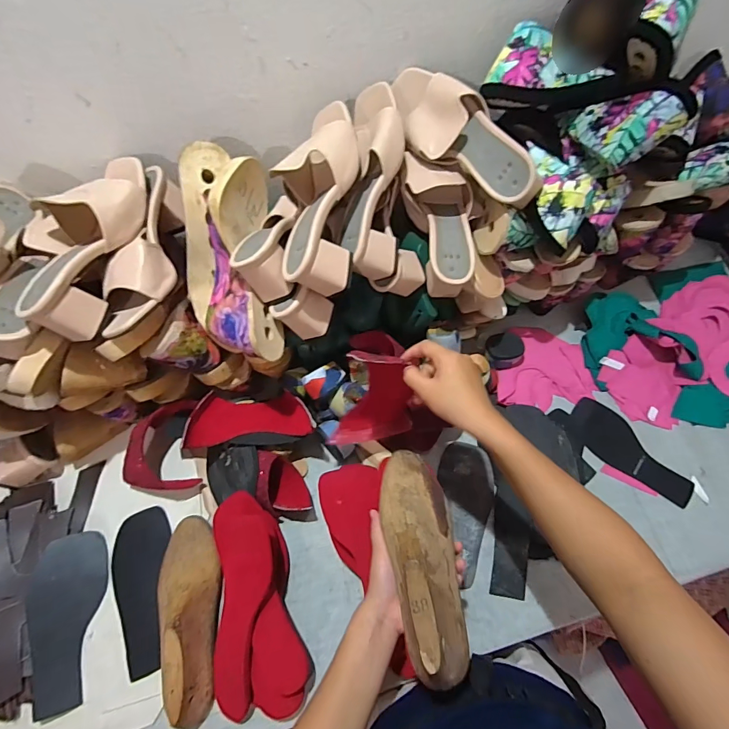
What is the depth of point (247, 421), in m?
0.546
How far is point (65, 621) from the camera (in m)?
0.525
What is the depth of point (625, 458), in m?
0.619
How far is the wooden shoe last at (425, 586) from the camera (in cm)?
42.2
